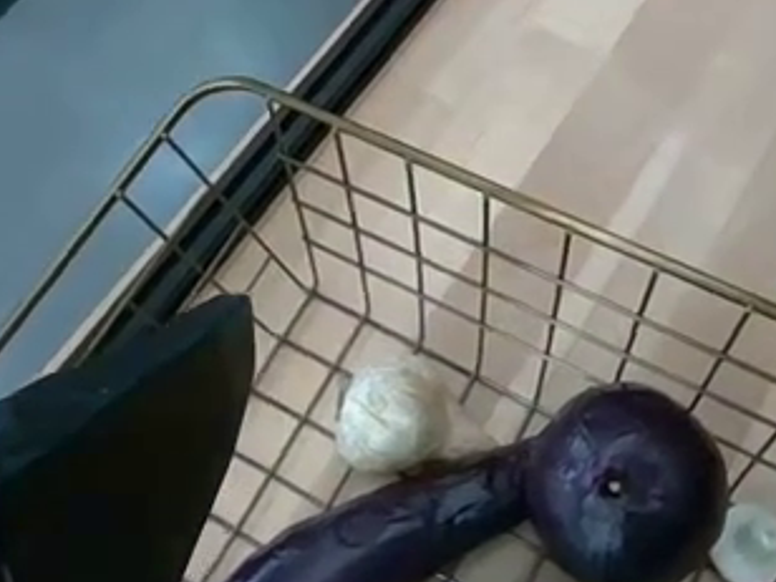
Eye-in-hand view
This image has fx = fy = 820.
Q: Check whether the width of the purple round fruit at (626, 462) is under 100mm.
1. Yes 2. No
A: 1
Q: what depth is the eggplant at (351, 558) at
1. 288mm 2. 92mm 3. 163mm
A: 1
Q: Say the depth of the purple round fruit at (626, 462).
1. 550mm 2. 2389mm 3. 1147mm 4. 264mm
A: 4
